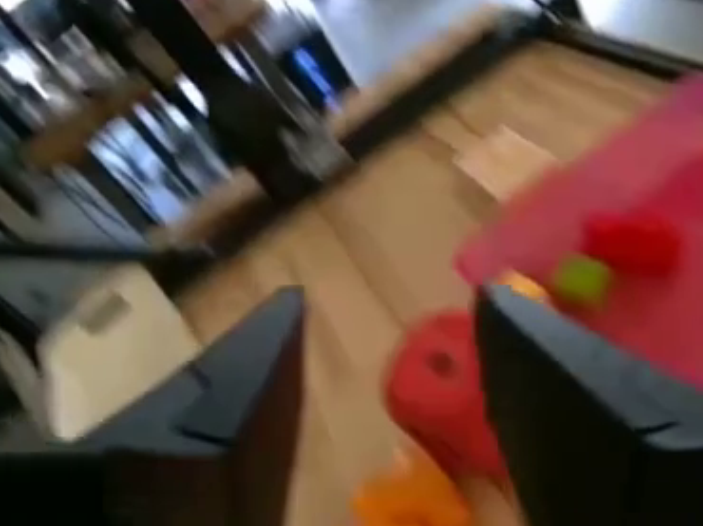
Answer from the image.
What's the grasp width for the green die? About 40 millimeters
